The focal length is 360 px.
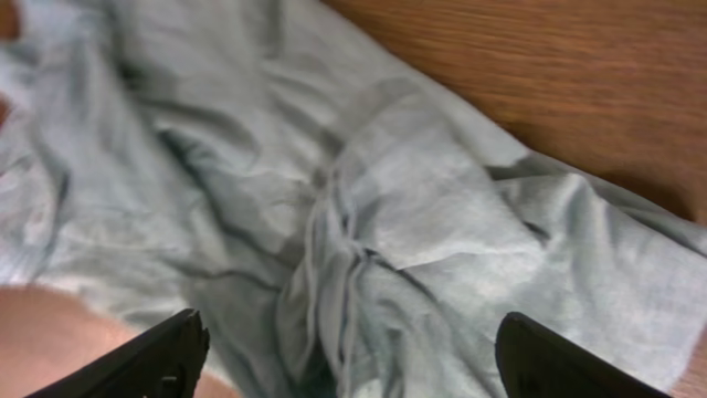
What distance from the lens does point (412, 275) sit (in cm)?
17.7

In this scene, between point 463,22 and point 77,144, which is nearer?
point 463,22

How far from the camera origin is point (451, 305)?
0.17 meters

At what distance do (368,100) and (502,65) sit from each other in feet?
0.23

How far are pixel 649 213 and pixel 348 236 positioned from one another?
0.439 ft

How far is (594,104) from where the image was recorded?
0.569 ft

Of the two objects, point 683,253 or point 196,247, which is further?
point 196,247

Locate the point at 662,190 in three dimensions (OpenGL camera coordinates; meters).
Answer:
(0.149, 0.004, -0.169)

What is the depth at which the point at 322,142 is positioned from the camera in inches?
7.48

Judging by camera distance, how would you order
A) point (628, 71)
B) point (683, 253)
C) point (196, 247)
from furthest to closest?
point (196, 247) > point (628, 71) > point (683, 253)

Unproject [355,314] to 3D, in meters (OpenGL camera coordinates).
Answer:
(0.002, -0.057, -0.177)

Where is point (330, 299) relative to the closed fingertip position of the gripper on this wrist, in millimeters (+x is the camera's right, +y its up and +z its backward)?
(-10, -16, -87)

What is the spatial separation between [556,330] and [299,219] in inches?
5.58

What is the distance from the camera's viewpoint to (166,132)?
21.0 centimetres

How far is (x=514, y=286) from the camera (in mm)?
166

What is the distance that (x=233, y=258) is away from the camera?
0.675 ft

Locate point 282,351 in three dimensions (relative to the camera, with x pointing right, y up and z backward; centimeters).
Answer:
(-3.6, -8.1, -19.0)

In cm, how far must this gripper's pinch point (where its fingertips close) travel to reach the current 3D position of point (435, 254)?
8.5

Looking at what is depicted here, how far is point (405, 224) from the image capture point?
0.17 meters

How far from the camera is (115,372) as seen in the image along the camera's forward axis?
61 millimetres

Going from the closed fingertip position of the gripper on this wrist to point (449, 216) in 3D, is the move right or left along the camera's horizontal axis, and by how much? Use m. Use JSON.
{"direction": "right", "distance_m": 0.046}

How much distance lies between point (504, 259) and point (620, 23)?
0.12 metres

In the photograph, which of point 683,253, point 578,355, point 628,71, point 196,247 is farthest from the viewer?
point 196,247

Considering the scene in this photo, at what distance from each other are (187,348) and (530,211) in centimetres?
14.4

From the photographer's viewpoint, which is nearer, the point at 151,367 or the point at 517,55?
the point at 151,367

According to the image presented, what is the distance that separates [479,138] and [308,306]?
4.66 inches

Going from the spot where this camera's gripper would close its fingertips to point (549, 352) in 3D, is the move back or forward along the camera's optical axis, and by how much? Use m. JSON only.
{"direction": "back", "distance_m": 0.023}
